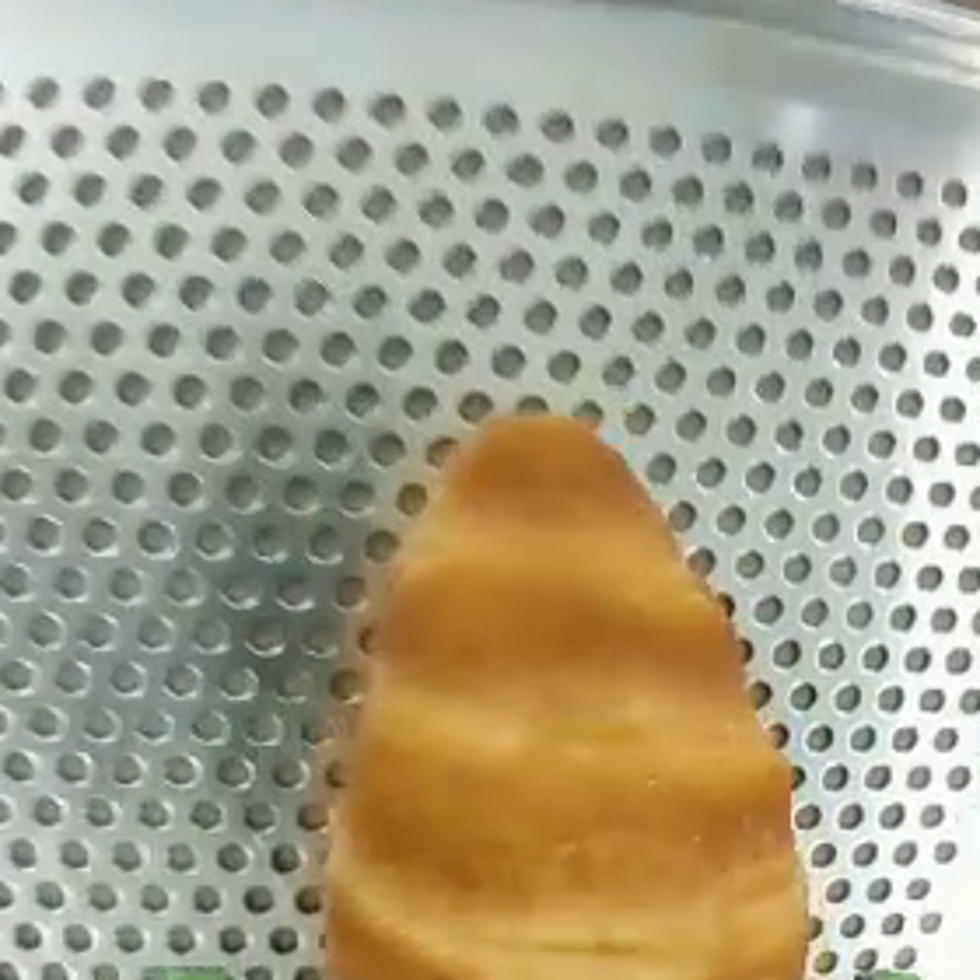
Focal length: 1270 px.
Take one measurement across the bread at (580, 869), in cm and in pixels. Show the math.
Real size ≈ 6.1 cm
Endpoints: (330, 900), (793, 844)
Size in the image = √((793 − 330)² + (900 − 844)²) = 466 px
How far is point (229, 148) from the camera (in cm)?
16.5
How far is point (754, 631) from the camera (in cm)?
19.6
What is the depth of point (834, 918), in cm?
21.3
